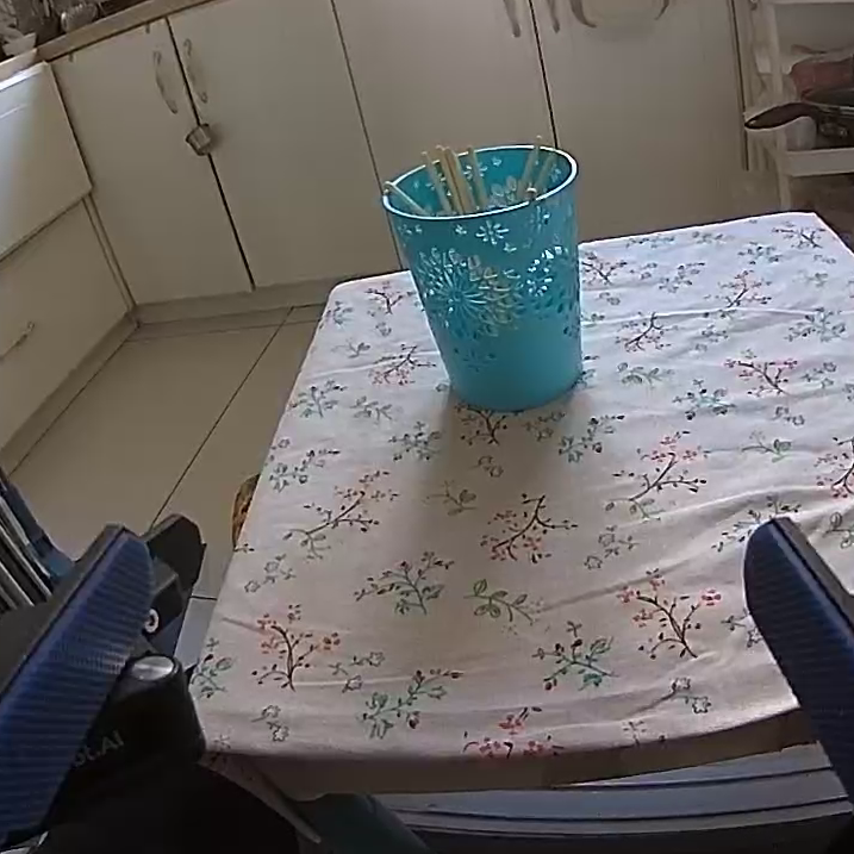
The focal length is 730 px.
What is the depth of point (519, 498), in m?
0.438
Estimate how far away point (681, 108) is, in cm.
128.2
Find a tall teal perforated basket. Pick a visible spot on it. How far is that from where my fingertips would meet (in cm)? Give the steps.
Where the fingertips would meet: pixel (456, 528), depth: about 12.9 cm
Tall teal perforated basket: pixel (498, 280), depth: about 45.7 cm
Forward = object depth - fingertip depth = 45.7 - 12.9 = 32.8 cm
Right of the fingertips: about 2.9 cm
Down from the fingertips: about -6.5 cm
Distance = sqrt(forward^2 + right^2 + down^2) = sqrt(32.8^2 + 2.9^2 + (-6.5)^2) = 33.6 cm
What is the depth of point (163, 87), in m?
1.427
